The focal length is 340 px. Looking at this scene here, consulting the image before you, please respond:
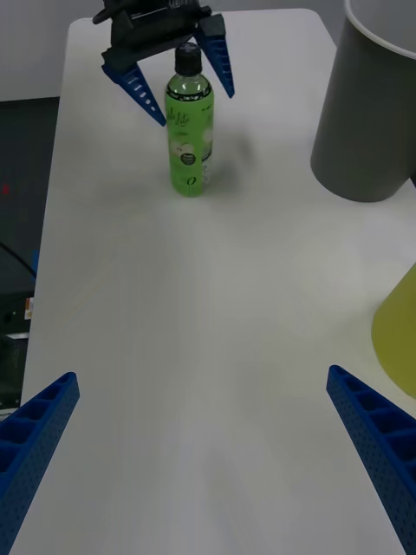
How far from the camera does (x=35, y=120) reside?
1750 mm

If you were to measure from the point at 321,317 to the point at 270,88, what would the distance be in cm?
48.7

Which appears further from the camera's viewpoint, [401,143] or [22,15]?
[22,15]

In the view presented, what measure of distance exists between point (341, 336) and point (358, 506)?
0.187m

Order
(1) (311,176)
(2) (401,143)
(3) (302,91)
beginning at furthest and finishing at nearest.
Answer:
1. (3) (302,91)
2. (1) (311,176)
3. (2) (401,143)

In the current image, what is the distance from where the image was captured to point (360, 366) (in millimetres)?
424

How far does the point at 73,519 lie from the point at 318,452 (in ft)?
0.855

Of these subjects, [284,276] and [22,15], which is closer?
[284,276]

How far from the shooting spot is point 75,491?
336 mm

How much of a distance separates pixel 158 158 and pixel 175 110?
16.7 centimetres

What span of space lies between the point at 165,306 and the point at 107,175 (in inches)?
9.49

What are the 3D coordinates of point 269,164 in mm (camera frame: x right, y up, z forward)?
(110, 195, 573)

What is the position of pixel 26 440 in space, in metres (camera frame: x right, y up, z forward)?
(-0.062, -0.055, 0.117)

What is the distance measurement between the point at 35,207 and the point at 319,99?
1298mm

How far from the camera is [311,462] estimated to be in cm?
36.7

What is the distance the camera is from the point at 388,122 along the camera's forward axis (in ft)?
1.382

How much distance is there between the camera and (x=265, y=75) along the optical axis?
0.700 meters

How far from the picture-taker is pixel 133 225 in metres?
0.493

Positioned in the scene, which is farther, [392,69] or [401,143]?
[401,143]

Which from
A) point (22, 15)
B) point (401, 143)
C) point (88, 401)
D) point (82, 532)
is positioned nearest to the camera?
point (82, 532)

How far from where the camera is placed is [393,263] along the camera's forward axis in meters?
0.500

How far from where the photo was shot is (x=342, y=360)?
427 millimetres

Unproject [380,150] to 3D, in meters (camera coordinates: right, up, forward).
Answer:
(0.241, 0.178, 0.464)
